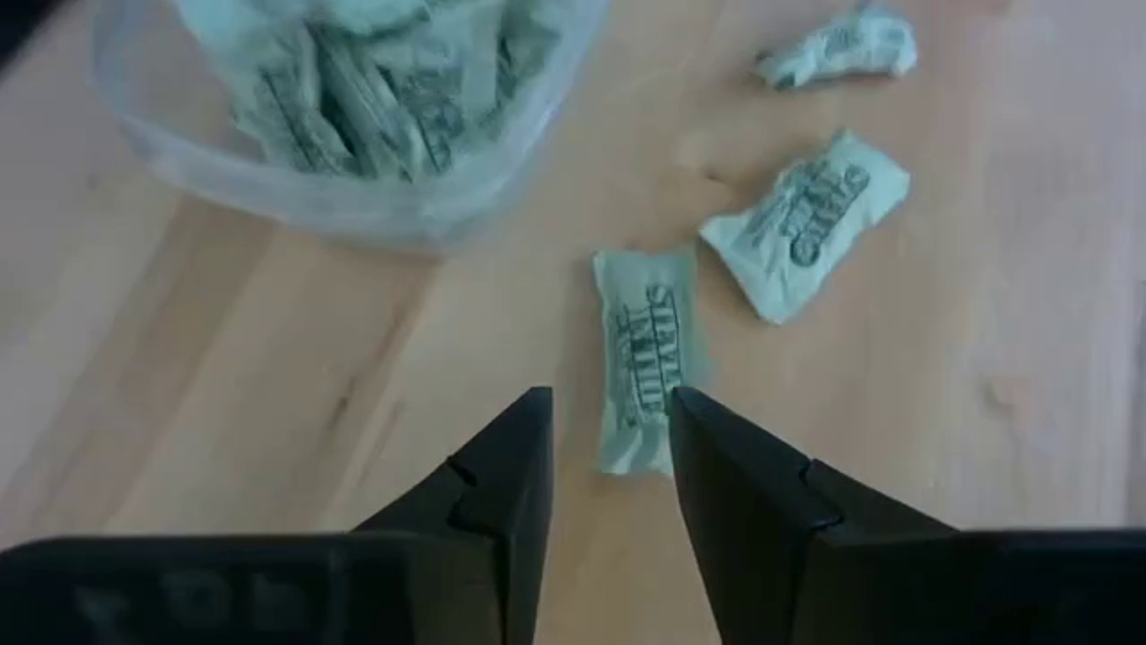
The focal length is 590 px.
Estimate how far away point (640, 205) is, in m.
0.159
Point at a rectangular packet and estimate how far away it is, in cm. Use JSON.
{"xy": [781, 242], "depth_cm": 14.9}
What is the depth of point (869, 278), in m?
0.154
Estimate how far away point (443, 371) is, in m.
0.143
